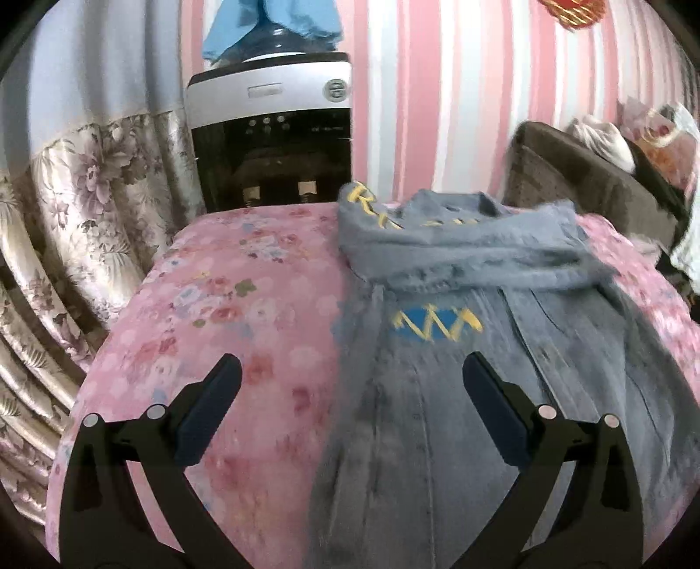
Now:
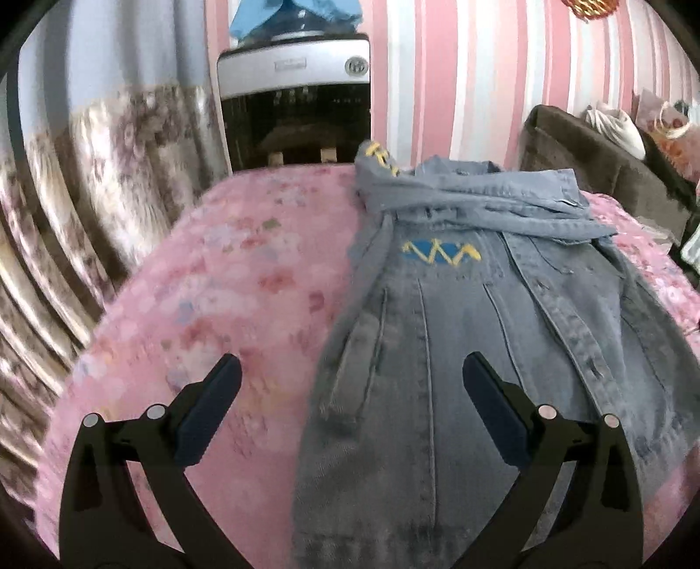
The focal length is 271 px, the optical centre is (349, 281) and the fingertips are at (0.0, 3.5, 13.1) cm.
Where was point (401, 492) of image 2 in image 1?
out of view
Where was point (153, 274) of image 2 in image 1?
[123, 347]
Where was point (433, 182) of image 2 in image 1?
[427, 235]
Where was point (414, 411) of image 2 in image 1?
[415, 529]
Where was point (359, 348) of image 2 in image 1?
[354, 469]
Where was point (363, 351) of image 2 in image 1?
[358, 471]
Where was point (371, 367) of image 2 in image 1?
[368, 490]
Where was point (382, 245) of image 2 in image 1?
[373, 328]
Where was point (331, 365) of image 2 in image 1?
[326, 493]
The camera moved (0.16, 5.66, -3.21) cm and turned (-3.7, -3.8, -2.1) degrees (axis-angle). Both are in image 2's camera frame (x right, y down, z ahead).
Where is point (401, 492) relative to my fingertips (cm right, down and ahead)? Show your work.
Match in image 1: out of view, so can't triangulate
Depth ~ 10.1 cm
Right of the camera ~ 2.5 cm
Down from the camera ~ 10.3 cm
From the fingertips = (right, down, depth) - fingertips = (2.5, 10.3, 10.1) - (0.0, 3.5, 13.1) = (2.5, 6.8, -3.0) cm
Between the fingers? no
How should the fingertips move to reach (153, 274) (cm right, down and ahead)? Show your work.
Match in image 1: (123, 347)
Lens distortion: too large to triangulate
Depth ~ 25.9 cm
Right of the camera ~ -23.2 cm
Down from the camera ~ -0.8 cm
From the fingertips = (right, down, depth) - fingertips = (-23.2, -0.8, 25.9) - (0.0, 3.5, 13.1) = (-23.2, -4.3, 12.8) cm
Between the fingers? no
